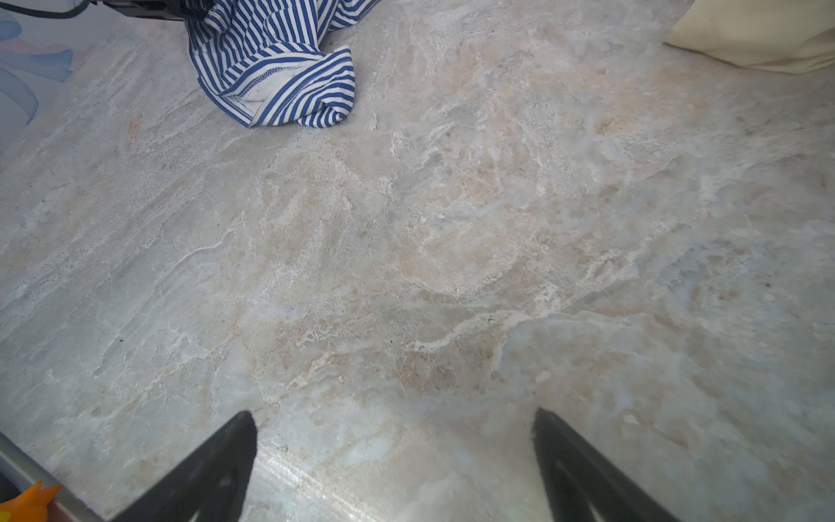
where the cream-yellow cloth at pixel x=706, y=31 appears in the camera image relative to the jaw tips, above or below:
above
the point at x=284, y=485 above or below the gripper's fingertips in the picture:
below
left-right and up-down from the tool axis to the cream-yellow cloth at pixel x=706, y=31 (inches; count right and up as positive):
+10, +5
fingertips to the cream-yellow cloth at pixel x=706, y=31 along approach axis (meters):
0.24
